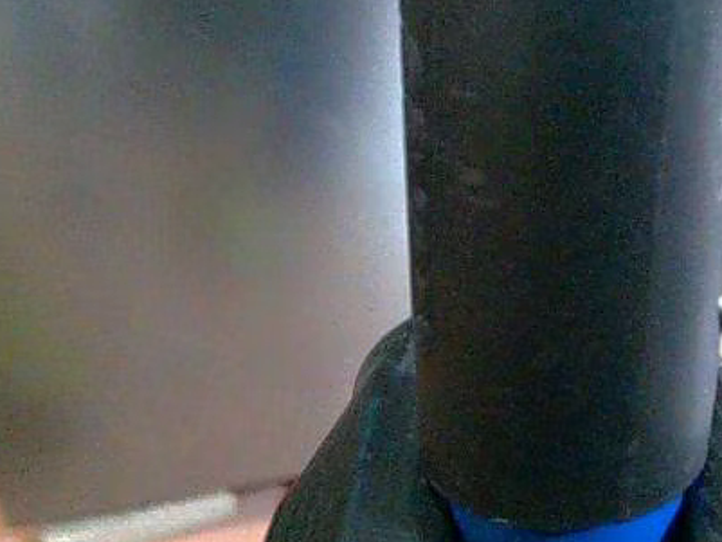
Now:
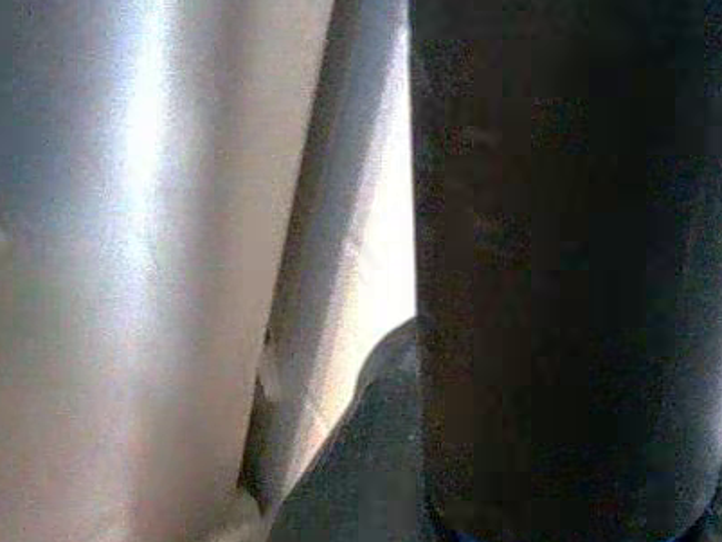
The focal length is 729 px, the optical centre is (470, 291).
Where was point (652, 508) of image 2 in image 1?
on the gripper
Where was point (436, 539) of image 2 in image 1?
on the gripper
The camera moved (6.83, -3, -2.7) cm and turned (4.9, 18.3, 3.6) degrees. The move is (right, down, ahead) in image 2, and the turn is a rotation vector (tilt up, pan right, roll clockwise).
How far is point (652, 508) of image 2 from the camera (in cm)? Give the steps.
Same point in image 1: it moves with the camera, so can't triangulate
Depth by eye ≈ 5.8 cm
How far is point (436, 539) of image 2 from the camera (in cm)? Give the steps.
Same point in image 1: it moves with the camera, so can't triangulate
Depth by eye ≈ 6.0 cm
